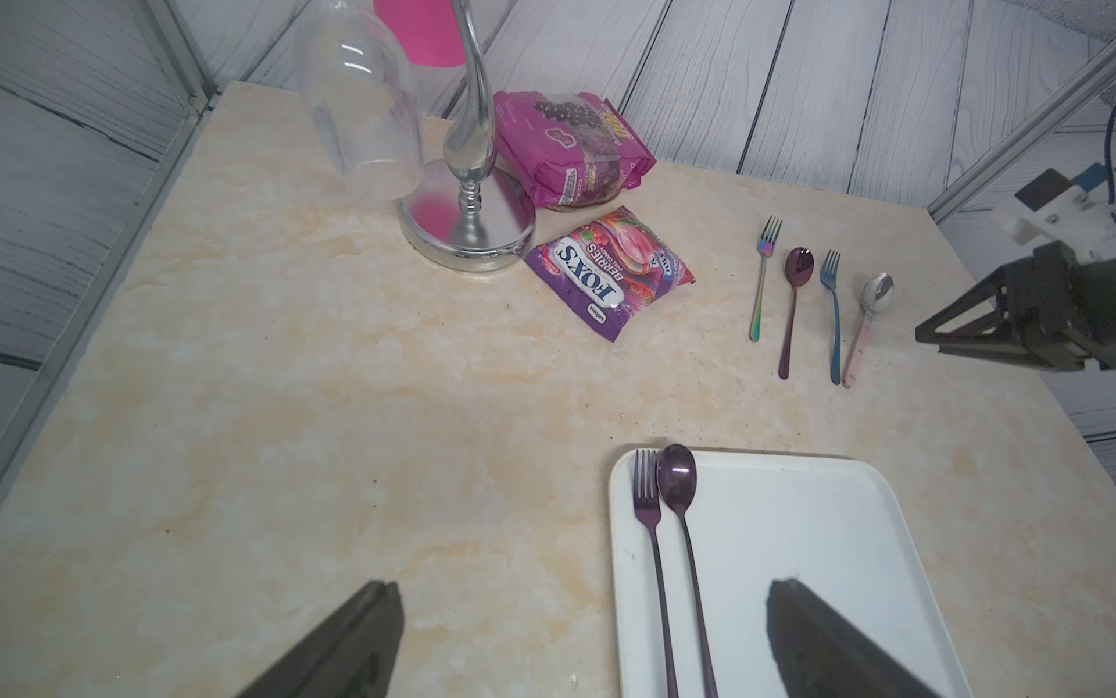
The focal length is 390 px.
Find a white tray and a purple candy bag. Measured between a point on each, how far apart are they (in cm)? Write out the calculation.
White tray: at (784, 517), depth ≈ 35.7 cm
Purple candy bag: at (575, 153), depth ≈ 41.4 cm
Difference in the image plane ≈ 38.9 cm
Depth difference = 41.4 − 35.7 = 5.7 cm
Total distance = √(difference in the image plane² + depth difference²) = √(38.9² + 5.7²) = 39.3 cm
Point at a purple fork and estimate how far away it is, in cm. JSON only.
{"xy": [645, 488], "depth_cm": 32.9}
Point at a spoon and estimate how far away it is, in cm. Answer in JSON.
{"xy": [800, 260], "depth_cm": 51.1}
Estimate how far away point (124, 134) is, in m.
0.380
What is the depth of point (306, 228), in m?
0.378
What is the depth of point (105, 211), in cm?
36.1
